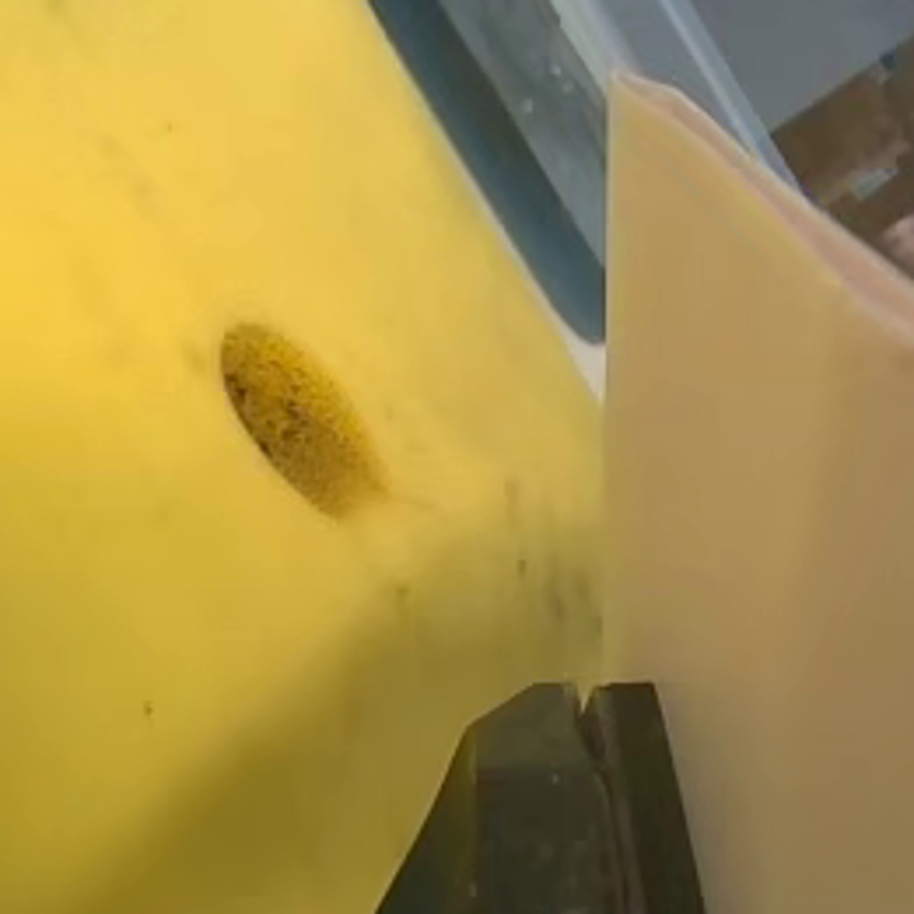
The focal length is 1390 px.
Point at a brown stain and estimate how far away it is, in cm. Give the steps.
Position in the image: (299, 414)
Endpoints: (234, 331), (362, 502)
Span in pixels = sqrt((362 - 234)**2 + (502 - 331)**2) = 214 px
Physical span ~ 3.8 cm
Distance from the camera = focal length * physical span / span in pixels = 1390 * 3.8 / 214 = 24.7 cm
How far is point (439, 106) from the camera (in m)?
0.377
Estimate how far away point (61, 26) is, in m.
0.240
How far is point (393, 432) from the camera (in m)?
0.272
